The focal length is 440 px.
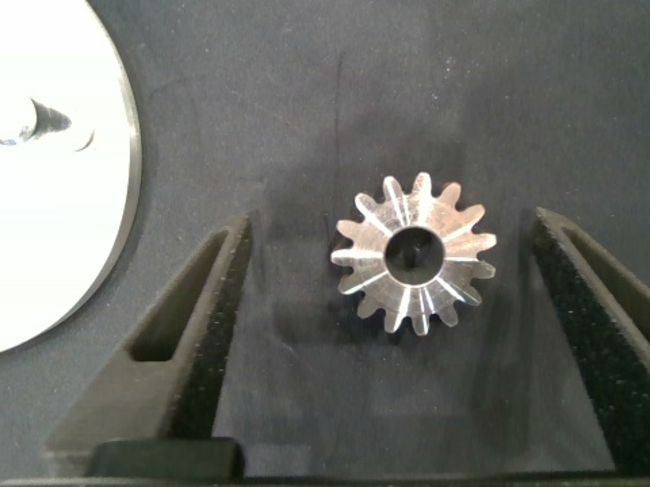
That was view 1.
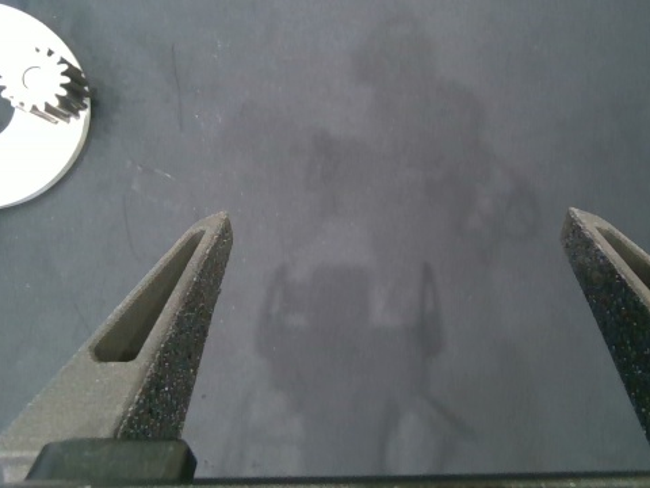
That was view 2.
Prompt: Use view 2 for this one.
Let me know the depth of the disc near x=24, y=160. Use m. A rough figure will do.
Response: About 0.31 m.

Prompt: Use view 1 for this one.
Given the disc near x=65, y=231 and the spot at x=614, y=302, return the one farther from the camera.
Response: The disc near x=65, y=231.

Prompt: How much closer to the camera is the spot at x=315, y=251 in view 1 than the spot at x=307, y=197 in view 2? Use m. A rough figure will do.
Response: 0.18 m.

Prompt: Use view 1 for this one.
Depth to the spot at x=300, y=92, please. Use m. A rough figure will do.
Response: About 0.13 m.

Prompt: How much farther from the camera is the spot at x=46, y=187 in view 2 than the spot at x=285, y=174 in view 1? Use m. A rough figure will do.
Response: 0.18 m.

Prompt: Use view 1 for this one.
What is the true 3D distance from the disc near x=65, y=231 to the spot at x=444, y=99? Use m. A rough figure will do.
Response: About 0.12 m.

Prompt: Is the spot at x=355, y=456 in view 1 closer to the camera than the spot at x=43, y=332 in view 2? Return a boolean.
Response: True

